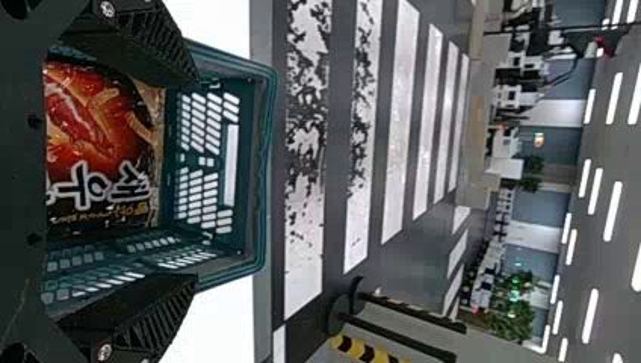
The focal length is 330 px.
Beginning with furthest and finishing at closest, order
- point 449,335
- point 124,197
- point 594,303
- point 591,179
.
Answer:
point 591,179
point 594,303
point 449,335
point 124,197

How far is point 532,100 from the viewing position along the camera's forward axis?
803.3 centimetres

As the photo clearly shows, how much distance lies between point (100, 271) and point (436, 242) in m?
5.406

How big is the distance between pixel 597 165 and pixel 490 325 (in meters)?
4.920

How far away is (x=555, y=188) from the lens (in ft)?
37.860

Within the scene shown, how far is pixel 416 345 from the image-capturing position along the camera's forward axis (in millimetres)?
2163

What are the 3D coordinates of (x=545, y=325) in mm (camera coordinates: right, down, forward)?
(7255, 4731, 10505)

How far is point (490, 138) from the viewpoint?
806.9 cm

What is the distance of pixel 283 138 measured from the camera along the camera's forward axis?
173.9 centimetres

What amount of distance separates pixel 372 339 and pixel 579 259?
28.477 feet

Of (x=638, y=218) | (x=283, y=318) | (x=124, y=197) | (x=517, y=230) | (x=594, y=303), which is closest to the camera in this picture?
(x=124, y=197)

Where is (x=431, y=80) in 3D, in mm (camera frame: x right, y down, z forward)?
(1298, -1160, 3826)

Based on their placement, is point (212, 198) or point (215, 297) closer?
point (212, 198)

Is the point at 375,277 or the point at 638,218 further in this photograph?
the point at 638,218

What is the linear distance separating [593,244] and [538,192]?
5.051 m

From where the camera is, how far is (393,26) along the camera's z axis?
2.730 m

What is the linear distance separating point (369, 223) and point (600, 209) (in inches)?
295.12

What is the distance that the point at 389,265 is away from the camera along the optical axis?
135.93 inches

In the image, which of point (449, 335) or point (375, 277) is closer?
point (449, 335)

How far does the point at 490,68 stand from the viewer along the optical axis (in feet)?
21.951

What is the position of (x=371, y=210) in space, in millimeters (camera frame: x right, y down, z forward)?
(437, 269, 2846)

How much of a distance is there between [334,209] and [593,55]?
41.087ft

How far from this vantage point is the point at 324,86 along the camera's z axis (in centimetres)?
200.3
